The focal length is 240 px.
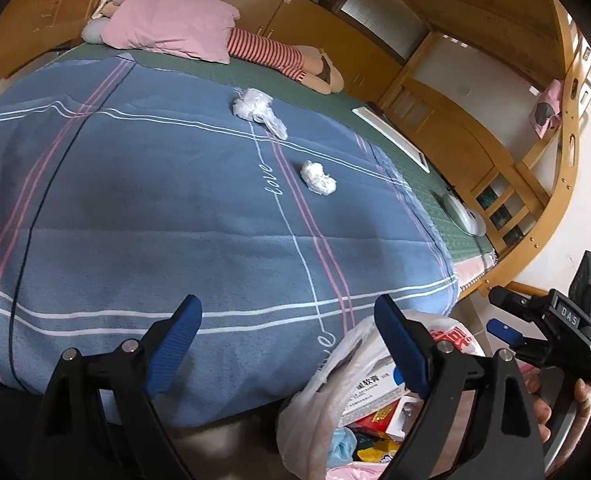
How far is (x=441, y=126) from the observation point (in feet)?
4.000

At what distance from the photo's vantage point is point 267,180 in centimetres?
32.9

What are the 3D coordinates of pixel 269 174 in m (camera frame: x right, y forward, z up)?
(-0.038, 0.339, 0.096)

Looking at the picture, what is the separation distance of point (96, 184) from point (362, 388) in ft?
1.185

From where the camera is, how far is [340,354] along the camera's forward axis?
0.207 metres

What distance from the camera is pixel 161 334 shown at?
74mm

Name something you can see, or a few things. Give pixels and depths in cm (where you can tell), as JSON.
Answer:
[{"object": "crumpled plastic wrapper", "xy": [260, 111], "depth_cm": 39.5}, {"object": "bag-lined trash bin", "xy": [336, 372]}, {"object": "blue striped blanket", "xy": [160, 201], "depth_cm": 21.6}, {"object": "tissue ball", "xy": [318, 178], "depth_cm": 35.5}, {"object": "striped-clothed doll", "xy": [281, 57], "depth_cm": 86.3}, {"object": "pink pillow", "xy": [172, 22]}]

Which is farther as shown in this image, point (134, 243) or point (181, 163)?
point (181, 163)

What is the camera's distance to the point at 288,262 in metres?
0.254

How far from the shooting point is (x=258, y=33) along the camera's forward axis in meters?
0.972

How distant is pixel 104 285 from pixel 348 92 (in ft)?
6.023

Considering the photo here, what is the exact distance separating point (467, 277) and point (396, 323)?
2.154ft

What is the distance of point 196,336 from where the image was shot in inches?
6.38

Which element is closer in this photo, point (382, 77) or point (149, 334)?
point (149, 334)

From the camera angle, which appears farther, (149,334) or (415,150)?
(415,150)

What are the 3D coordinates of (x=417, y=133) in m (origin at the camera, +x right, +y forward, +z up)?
(0.856, 1.391, 0.733)

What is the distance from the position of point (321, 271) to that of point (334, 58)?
1.582 metres

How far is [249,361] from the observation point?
7.00 inches
